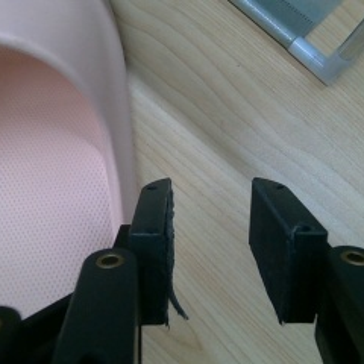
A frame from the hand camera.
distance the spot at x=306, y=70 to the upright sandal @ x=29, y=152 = 17.6 centimetres.
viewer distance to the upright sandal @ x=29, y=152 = 17.1 centimetres.
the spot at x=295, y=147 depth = 20.2 centimetres.
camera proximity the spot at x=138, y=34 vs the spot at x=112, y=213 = The spot at x=112, y=213.
